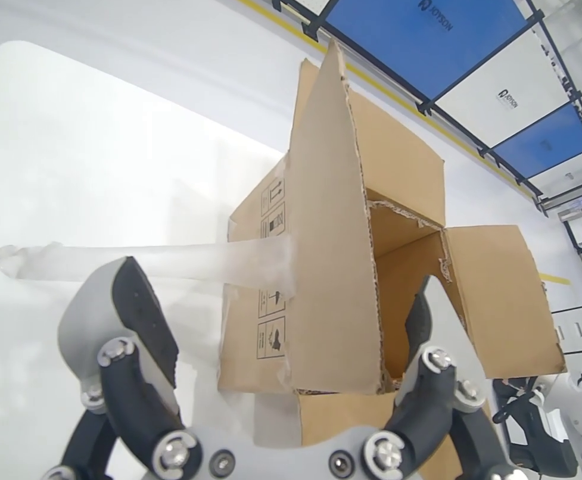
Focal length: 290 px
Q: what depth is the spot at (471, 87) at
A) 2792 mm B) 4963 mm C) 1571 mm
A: A
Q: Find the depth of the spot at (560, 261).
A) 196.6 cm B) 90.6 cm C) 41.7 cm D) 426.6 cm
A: D
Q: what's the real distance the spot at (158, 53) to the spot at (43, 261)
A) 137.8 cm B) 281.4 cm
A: A
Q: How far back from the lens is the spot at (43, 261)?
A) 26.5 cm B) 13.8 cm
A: A
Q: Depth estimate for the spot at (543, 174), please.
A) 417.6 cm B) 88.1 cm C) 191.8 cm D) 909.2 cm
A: A
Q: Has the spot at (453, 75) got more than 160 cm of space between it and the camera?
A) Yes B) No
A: A
